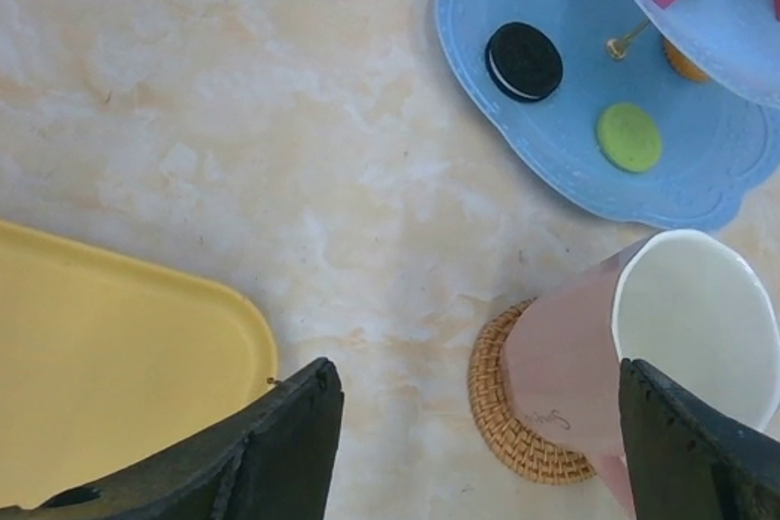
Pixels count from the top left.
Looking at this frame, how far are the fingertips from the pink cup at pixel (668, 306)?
The pink cup is 15.2 centimeters away.
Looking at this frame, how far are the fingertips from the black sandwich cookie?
The black sandwich cookie is 26.8 centimeters away.
